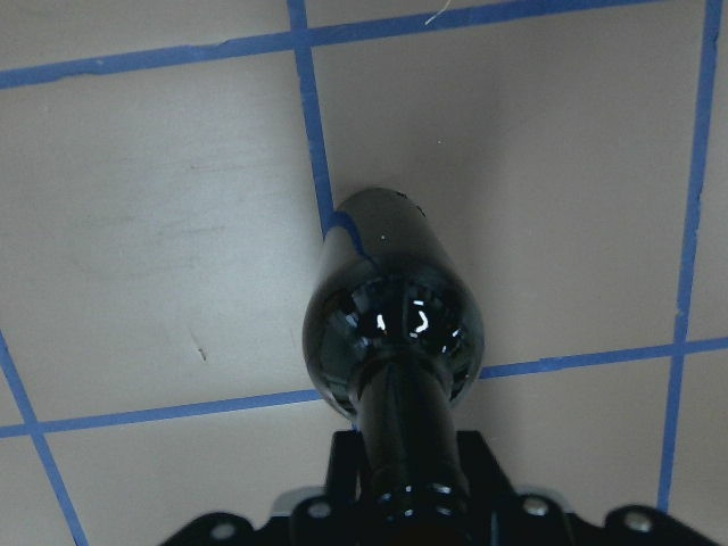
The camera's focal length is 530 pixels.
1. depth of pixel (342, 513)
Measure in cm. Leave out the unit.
11.3
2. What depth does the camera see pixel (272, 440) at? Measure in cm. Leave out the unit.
40.2
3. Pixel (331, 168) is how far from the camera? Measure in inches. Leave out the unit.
13.0
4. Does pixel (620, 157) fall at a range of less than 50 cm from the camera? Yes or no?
Yes.
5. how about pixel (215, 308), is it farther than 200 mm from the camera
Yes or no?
Yes.
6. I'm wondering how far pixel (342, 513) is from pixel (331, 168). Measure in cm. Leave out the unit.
24.9
